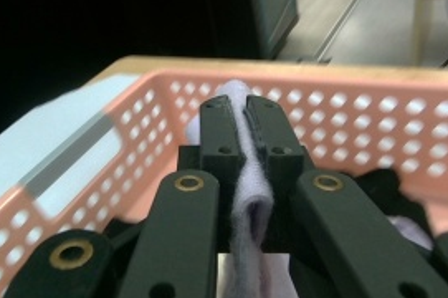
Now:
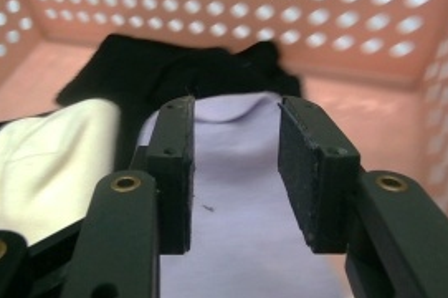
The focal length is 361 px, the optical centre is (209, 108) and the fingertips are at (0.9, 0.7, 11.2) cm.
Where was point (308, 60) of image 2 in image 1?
[430, 187]
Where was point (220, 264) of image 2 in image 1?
out of view
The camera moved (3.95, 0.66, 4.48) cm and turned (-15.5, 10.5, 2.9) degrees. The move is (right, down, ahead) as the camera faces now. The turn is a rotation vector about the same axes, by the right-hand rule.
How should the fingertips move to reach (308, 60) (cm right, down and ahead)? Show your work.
In image 1: (430, 187)
Lens distortion: small
Corrected for the turn = (430, 187) rotated by (15.5, -10.5, -2.9) degrees = (345, 77)
Shift in x = 345 - 308 = 37 px
Pixels from centre = 345 - 209 = 136 px
Depth = (focal length · move right - pixels from centre · move ahead) / shift = (361 · 3.95 - 136 · 4.48) / 37 = (1425.95 - 609.28) / 37 = 816.67 / 37 = 22.1 cm
Right of the camera = (x - centre x) · depth / focal length = (308 - 209) · 22.1 / 361 = 6.1 cm
Down from the camera = (y - centre y) · depth / focal length = (60 - 108) · 22.1 / 361 = -2.9 cm
From the fingertips = (right, down, depth) - fingertips = (6.1, -2.9, 22.1) - (0.9, 0.7, 11.2) = (5.2, -3.6, 10.9) cm
Would the fingertips close on that exact spot? no
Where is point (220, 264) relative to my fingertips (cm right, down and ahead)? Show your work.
In image 1: out of view, so can't triangulate
Depth ≈ 14.8 cm
Right of the camera = (x - centre x) · depth / focal length = (220 - 209) · 14.8 / 361 = 0.5 cm
Down from the camera = (y - centre y) · depth / focal length = (264 - 108) · 14.8 / 361 = 6.4 cm
From the fingertips = (right, down, depth) - fingertips = (0.5, 6.4, 14.8) - (0.9, 0.7, 11.2) = (-0.4, 5.7, 3.6) cm
Would the fingertips close on that exact spot? no
